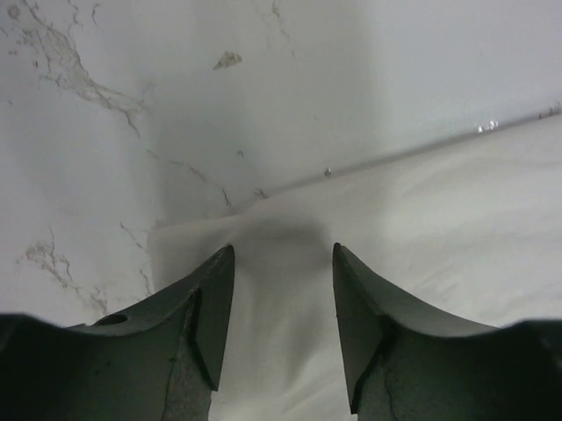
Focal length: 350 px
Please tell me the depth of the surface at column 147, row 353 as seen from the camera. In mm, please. Approx. 60 mm.
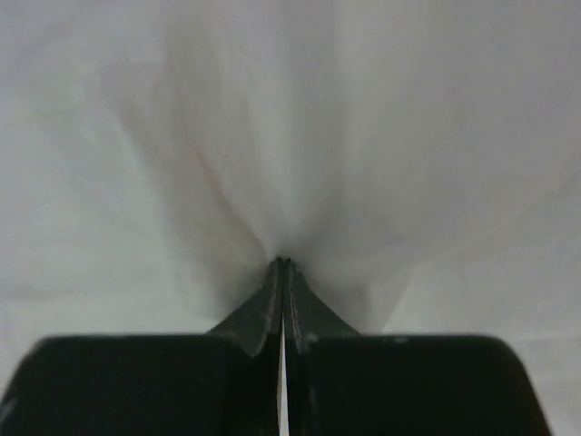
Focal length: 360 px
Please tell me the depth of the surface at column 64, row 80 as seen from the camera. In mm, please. Approx. 134 mm.
